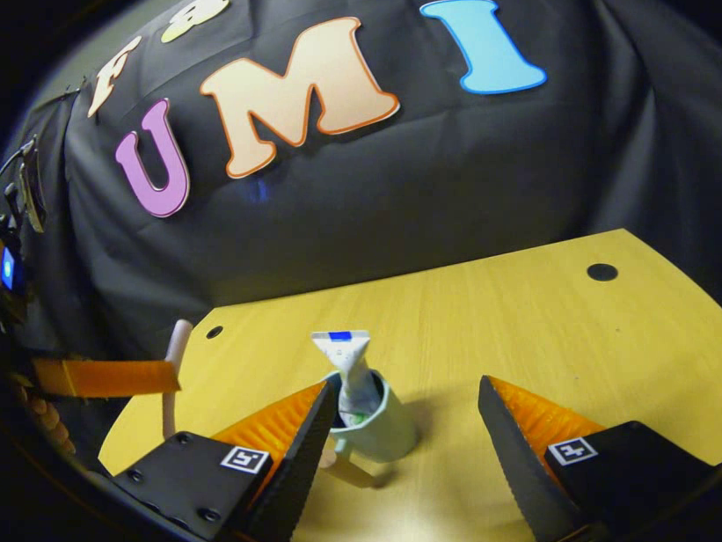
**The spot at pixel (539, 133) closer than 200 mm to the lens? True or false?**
false

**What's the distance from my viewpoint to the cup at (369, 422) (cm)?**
approx. 18.8 cm

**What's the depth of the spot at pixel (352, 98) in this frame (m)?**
approx. 0.438 m

